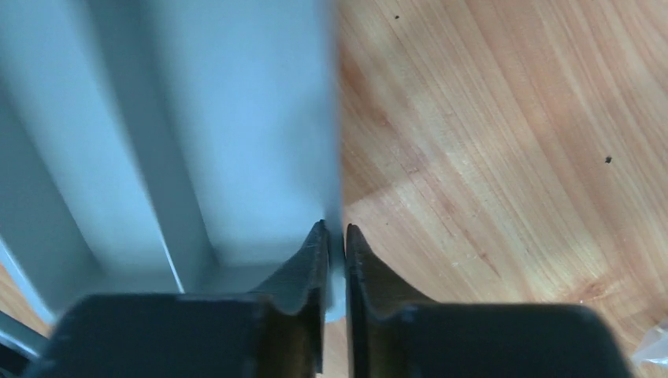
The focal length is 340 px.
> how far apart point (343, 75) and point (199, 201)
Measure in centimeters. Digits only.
9.1
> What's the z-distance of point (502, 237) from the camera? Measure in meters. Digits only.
0.173
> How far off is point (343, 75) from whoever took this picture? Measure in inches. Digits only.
5.4
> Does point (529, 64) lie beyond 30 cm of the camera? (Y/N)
N
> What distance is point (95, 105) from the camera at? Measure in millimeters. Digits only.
143
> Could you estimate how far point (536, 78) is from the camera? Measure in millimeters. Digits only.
137
